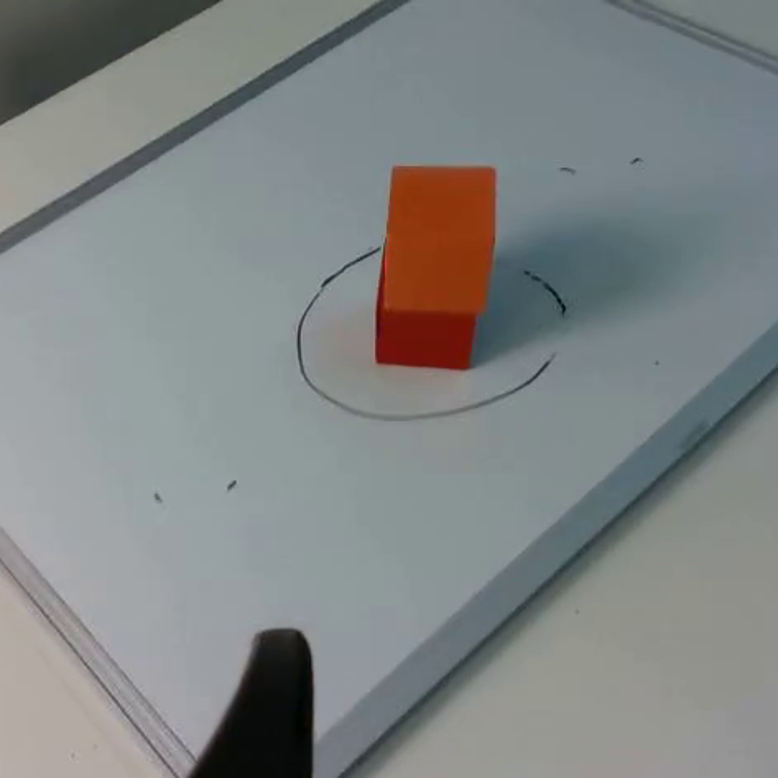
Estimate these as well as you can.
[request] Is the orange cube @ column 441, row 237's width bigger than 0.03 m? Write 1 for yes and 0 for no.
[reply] 1
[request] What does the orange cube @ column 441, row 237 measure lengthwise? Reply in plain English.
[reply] 0.106 m end to end.
